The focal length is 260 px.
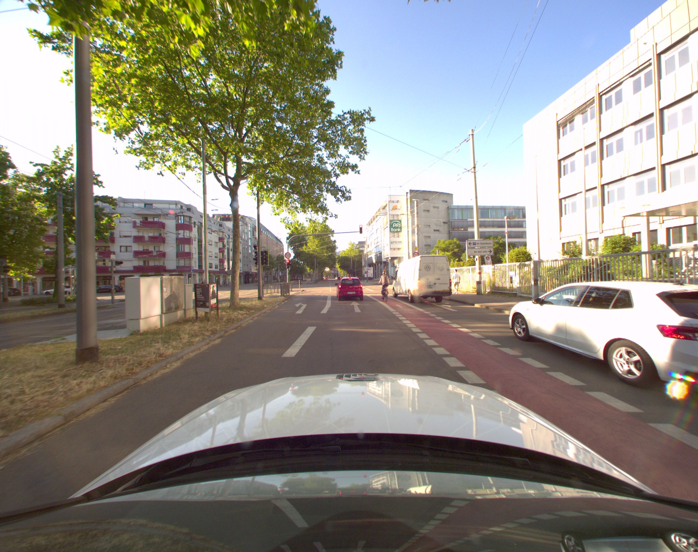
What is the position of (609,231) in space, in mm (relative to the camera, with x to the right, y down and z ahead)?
(25427, -4257, 25998)

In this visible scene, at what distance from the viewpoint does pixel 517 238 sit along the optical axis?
78.5m

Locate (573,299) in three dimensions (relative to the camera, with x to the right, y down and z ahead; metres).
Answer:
(4.05, 0.45, 4.82)

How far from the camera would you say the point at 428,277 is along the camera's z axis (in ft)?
45.0

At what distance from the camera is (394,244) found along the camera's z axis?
77852 millimetres

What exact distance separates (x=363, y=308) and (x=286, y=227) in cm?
624

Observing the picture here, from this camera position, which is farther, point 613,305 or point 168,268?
point 168,268

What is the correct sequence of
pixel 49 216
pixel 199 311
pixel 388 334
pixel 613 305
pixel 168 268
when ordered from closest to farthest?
pixel 613 305 → pixel 388 334 → pixel 199 311 → pixel 49 216 → pixel 168 268

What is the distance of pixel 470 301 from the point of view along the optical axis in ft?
46.5

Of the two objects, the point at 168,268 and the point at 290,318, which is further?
the point at 168,268

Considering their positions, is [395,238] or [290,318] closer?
[290,318]

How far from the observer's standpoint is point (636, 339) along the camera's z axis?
353cm

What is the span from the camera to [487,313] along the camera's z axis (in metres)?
10.7

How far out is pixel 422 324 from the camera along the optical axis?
816 cm

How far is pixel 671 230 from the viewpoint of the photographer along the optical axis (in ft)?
71.0

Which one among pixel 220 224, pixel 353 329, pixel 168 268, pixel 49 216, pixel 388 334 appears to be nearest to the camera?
pixel 388 334

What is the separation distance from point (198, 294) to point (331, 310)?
207 inches

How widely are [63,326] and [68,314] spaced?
5501 millimetres

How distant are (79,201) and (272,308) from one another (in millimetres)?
8893

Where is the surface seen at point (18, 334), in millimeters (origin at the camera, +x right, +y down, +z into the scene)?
(-10833, 1915, 8446)

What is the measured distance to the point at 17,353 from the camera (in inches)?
211

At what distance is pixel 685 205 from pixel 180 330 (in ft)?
78.8

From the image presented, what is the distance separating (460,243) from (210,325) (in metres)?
78.1
